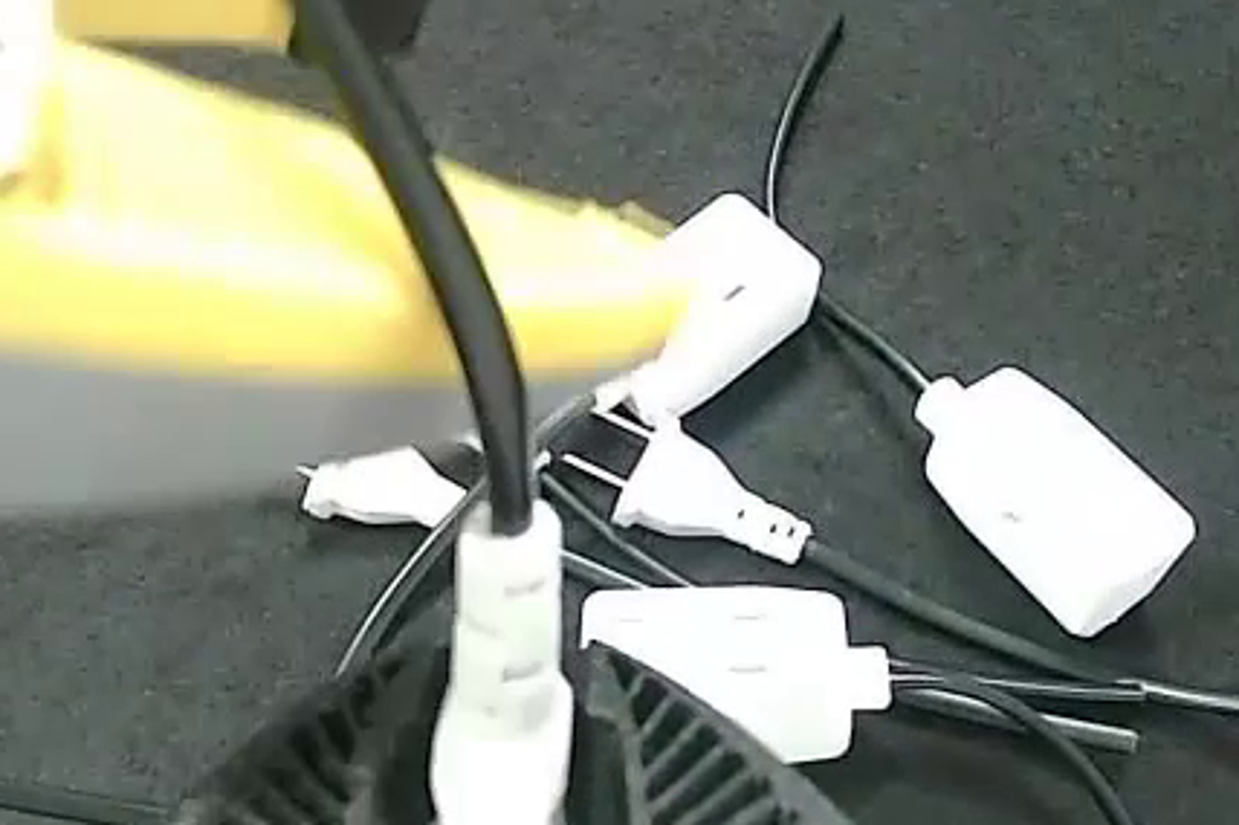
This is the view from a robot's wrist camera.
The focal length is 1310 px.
What would you say the width of the white plug at pixel (1037,481) is? Tell me briefly.

Something like 3.1 cm.

The white plug at pixel (1037,481) is how far from the camera? Tell me briefly.

Roughly 24.6 cm from the viewpoint.

Estimate the actual length of the white plug at pixel (1037,481). Tell me briefly.

Roughly 5.6 cm.

